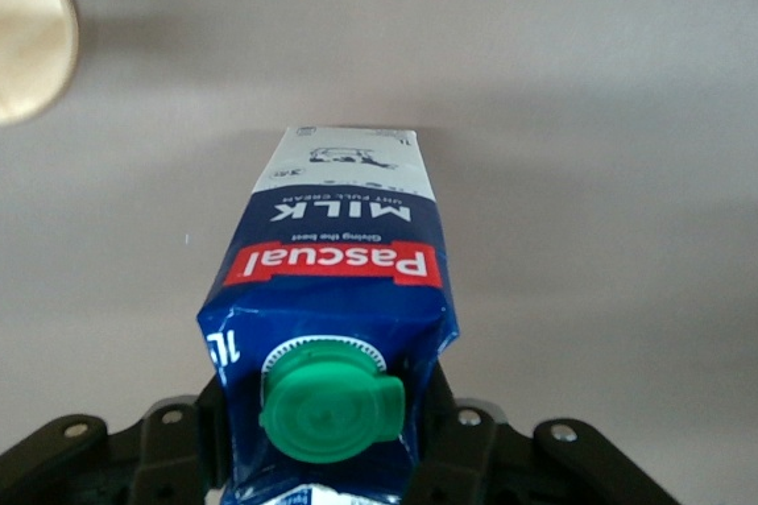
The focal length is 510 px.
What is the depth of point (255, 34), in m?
0.341
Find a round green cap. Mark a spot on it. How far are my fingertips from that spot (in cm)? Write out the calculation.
Where the fingertips would meet: pixel (333, 391), depth ≈ 16.4 cm
Round green cap: pixel (330, 402), depth ≈ 12.2 cm
Forward = object depth − fingertip depth = 12.2 − 16.4 = -4.2 cm
Right of the fingertips ≈ 0.2 cm
Down from the fingertips ≈ -1.3 cm
Total distance = √(forward² + right² + down²) = √((-4.2)² + 0.2² + (-1.3)²) = 4.4 cm
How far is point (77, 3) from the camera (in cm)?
33.2
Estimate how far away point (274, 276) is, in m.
0.133
